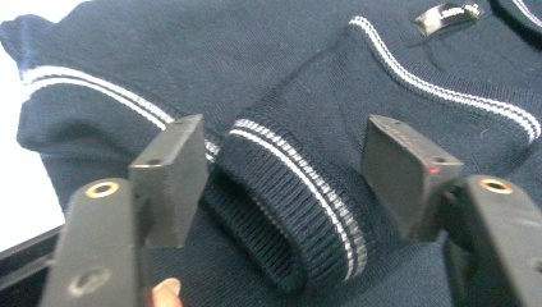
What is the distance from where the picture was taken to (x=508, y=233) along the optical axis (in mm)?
58

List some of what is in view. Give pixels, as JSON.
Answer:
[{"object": "ribbed sleeve cuff", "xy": [301, 205]}]

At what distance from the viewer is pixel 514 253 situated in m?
0.054

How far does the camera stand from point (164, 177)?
0.241ft

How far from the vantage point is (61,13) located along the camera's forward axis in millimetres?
167

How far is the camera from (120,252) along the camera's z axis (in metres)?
0.054

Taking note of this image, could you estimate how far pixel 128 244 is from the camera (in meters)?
0.056

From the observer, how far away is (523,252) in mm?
54

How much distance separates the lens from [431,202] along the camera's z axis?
80mm
